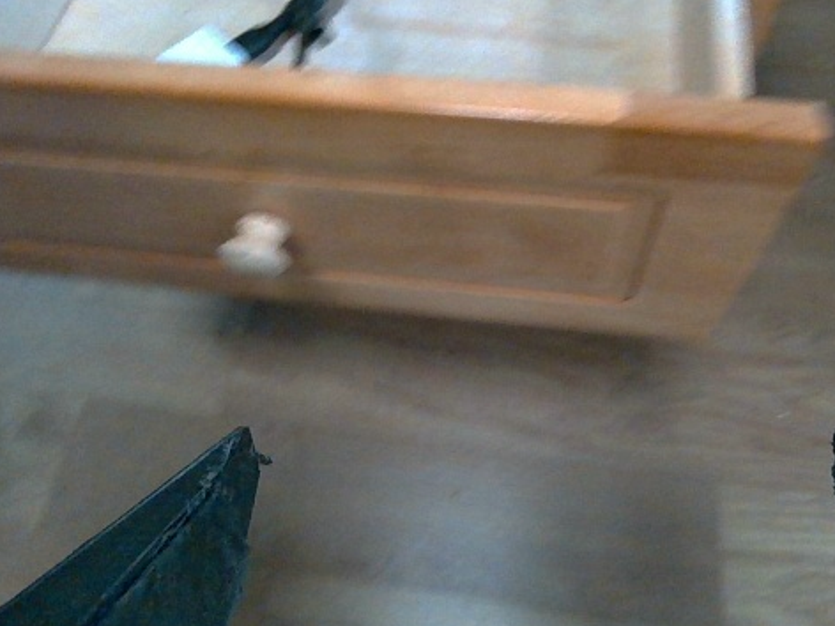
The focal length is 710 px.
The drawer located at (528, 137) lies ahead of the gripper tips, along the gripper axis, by 122 mm.
